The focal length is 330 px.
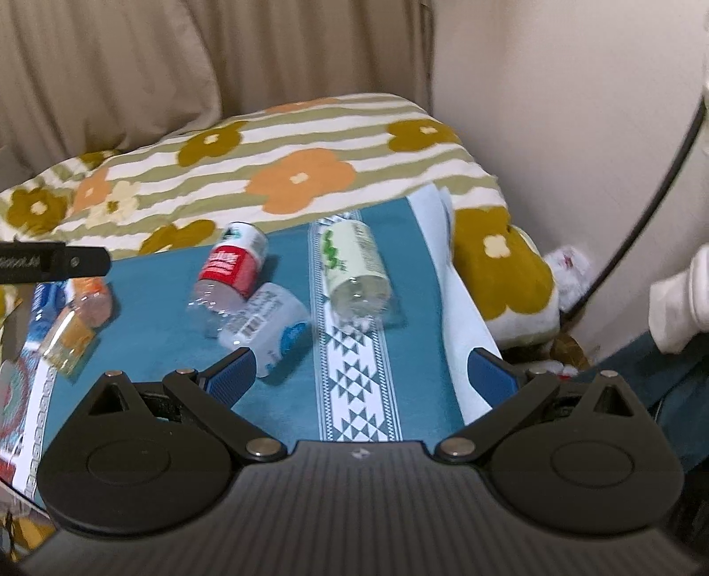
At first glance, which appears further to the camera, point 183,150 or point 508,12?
point 183,150

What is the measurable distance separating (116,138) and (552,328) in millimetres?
1892

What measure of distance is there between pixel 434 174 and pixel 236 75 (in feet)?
3.403

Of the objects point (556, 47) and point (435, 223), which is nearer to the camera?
point (435, 223)

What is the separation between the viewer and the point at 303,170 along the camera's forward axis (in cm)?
86.7

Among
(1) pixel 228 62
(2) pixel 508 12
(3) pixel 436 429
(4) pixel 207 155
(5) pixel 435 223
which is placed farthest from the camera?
(1) pixel 228 62

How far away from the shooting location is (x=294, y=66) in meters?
1.206

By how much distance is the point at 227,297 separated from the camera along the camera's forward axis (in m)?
0.316

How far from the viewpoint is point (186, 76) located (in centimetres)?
103.4

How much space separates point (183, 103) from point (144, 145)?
326 millimetres

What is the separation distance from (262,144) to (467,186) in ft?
2.149

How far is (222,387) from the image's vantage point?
0.327ft

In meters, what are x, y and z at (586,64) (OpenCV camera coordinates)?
(0.481, -0.440, 0.470)

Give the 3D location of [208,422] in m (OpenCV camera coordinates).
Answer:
(-0.034, 0.034, 0.063)

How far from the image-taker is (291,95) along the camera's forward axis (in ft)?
4.256

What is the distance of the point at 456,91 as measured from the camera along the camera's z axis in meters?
1.072

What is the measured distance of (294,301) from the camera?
0.984 ft

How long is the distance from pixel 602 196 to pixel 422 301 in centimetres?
53.6

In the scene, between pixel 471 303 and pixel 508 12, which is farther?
pixel 508 12

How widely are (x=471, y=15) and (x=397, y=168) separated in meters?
0.622

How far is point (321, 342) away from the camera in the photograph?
0.329 meters

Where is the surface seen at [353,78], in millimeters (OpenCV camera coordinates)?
(-24, -863, 1292)

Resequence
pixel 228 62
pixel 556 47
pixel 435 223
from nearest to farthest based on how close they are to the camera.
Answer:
1. pixel 435 223
2. pixel 556 47
3. pixel 228 62
